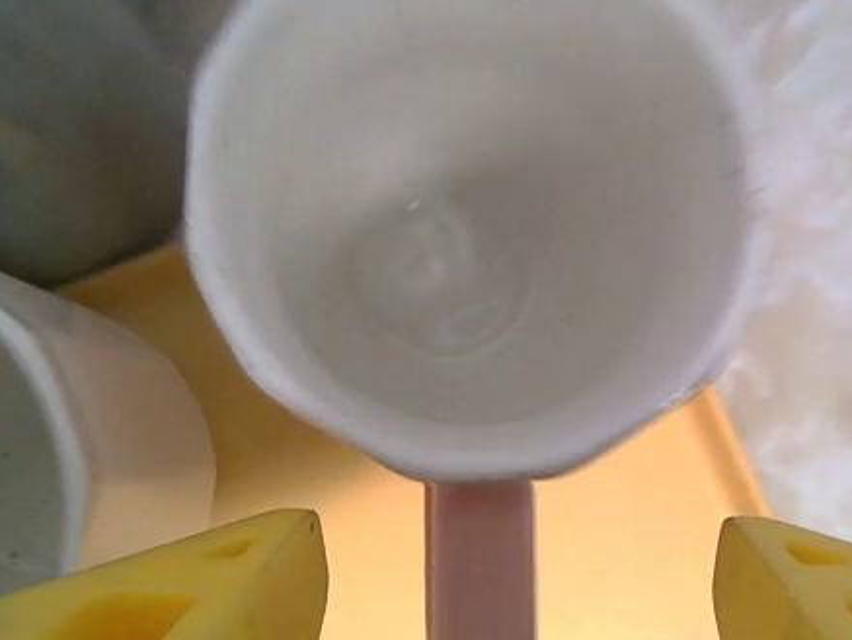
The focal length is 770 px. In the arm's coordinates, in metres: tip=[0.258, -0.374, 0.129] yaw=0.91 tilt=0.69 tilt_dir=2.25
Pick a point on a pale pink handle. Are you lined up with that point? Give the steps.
Pale pink handle: pixel (478, 523)
Going straight down, the gripper lands at: (499, 534)
Offset right in the image ≈ -0.003 m
Offset up in the image ≈ 0.003 m
Image right, in the arm's axes = (cos(yaw), sin(yaw)) = (cos(0.91), sin(0.91)) = (0.614, 0.790)
Image up, in the arm's axes = (-sin(yaw), cos(yaw)) = (-0.790, 0.614)
Move = offset right × image right + offset up × image up = -0.003 × (0.614, 0.790) + 0.003 × (-0.790, 0.614) = (-0.004, -0.001) m
Goal = tip + move = (0.258, -0.374) + (-0.004, -0.001) = (0.254, -0.375) m
Length of the move = √((-0.004)² + (-0.001)²) = 0.004 m
Lined up (within 0.02 m)? 0.004 < 0.02, so yes
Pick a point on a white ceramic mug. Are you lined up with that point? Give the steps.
White ceramic mug: pixel (482, 71)
Going straight down, the gripper lands at: (499, 534)
Offset right in the image ≈ -0.001 m
Offset up in the image ≈ 0.080 m
Image right, in the arm's axes = (cos(yaw), sin(yaw)) = (cos(0.91), sin(0.91)) = (0.614, 0.790)
Image up, in the arm's axes = (-sin(yaw), cos(yaw)) = (-0.790, 0.614)
Move = offset right × image right + offset up × image up = -0.001 × (0.614, 0.790) + 0.080 × (-0.790, 0.614) = (-0.064, 0.048) m
Goal = tip + move = (0.258, -0.374) + (-0.064, 0.048) = (0.194, -0.326) m
Length of the move = √((-0.064)² + 0.048²) = 0.080 m
Lined up (within 0.02 m)? 0.080 ≥ 0.02, so no
